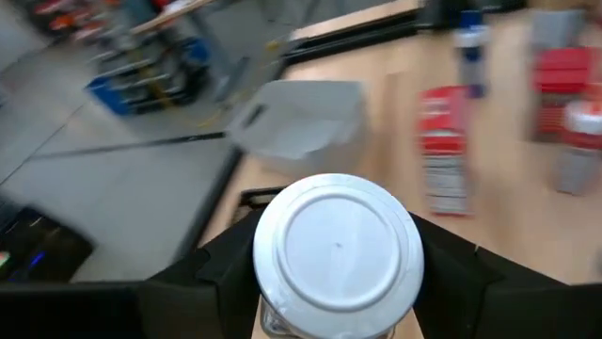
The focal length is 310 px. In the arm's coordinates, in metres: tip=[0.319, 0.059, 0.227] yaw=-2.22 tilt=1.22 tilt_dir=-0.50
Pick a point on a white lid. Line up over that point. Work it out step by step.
White lid: at (273, 254)
Where the gripper would land: below the image
Gap right in the image ≈ -0.008 m
Gap up in the image ≈ -0.025 m (measured parallel to the ground, though from here the point appears above the landing spot)
Image right, in the arm's axes = (cos(yaw), sin(yaw)) = (cos(-2.22), sin(-2.22)) = (-0.605, -0.797)
Image up, in the arm's axes = (-sin(yaw), cos(yaw)) = (0.797, -0.605)
Move = gap right · image right + gap up · image up = -0.008 · (-0.605, -0.797) + (-0.025) · (0.797, -0.605) = (-0.015, 0.022) m
New position = tip + move = (0.319, 0.059) + (-0.015, 0.022) = (0.304, 0.081) m
Length of the move = √((-0.015)² + 0.022²) = 0.027 m
Lined up already (within 0.02 m)? 0.027 ≥ 0.02, so no
